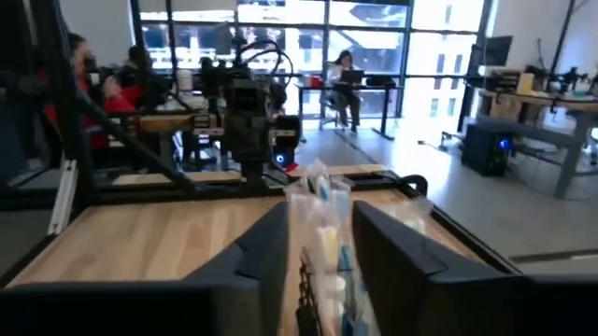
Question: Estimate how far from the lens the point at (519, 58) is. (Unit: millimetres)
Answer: 3816 millimetres or so.

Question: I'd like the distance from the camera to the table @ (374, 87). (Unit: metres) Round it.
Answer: Roughly 4.46 metres from the viewpoint.

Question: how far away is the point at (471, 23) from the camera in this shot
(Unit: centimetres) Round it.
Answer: Looks like 469 centimetres.

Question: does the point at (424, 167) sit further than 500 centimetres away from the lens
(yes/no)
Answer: no

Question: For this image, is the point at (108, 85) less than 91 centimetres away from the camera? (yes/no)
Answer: no

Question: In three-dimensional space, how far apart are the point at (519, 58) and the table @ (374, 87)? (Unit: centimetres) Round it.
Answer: Somewhere around 183 centimetres.

